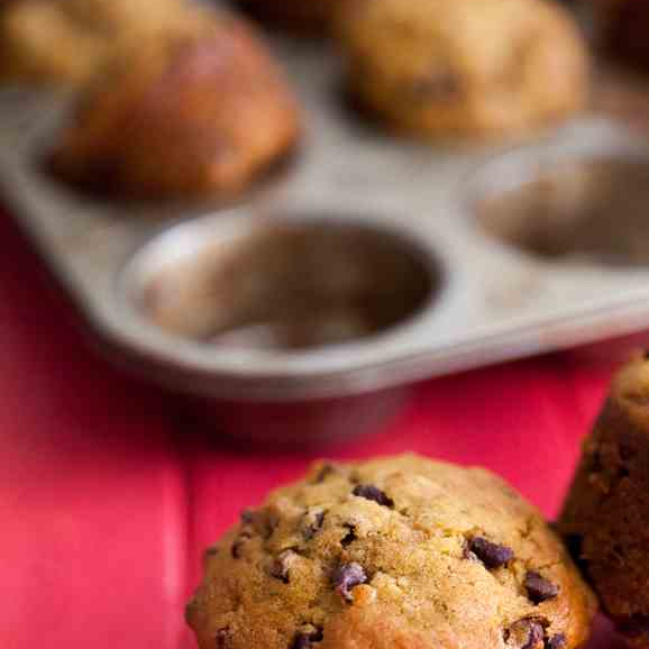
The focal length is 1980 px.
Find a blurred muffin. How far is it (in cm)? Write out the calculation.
Location: (180, 115)
Opposite edges: (54, 164), (281, 76)
Span in pixels = sqrt((281 - 54)**2 + (164 - 76)**2) = 243 px
Physical span ~ 5.9 cm
Depth = focal length * physical span / span in pixels = 1980 * 5.9 / 243 = 48.1 cm
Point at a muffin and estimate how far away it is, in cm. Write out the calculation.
Location: (463, 53)
Opposite edges: (339, 37), (586, 66)
Span in pixels = sqrt((586 - 339)**2 + (66 - 37)**2) = 249 px
Physical span ~ 6.4 cm
Depth = focal length * physical span / span in pixels = 1980 * 6.4 / 249 = 50.9 cm
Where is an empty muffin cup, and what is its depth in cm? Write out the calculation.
Location: (282, 283)
Opposite edges: (131, 283), (439, 281)
Span in pixels = sqrt((439 - 131)**2 + (283 - 281)**2) = 308 px
Physical span ~ 7.3 cm
Depth = focal length * physical span / span in pixels = 1980 * 7.3 / 308 = 46.9 cm
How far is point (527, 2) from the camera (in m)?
0.53
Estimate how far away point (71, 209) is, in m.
0.47
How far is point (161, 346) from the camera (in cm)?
41.1
